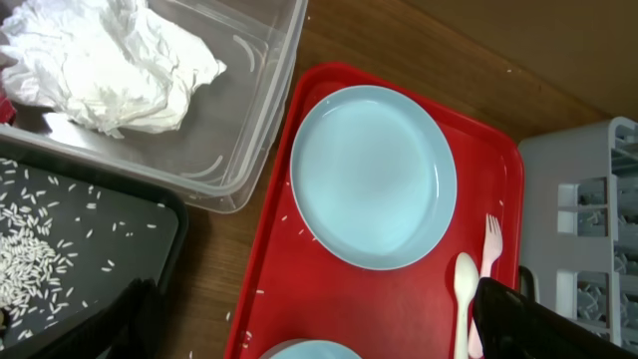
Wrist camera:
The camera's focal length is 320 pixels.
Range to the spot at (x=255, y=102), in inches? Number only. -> 12.2
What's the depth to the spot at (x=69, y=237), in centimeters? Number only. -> 24.6
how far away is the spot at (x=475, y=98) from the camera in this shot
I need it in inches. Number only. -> 16.2
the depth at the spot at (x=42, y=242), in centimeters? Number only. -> 24.0
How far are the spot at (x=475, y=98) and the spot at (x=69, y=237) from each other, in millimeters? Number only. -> 450
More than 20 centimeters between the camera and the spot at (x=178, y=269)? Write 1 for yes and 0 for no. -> 1
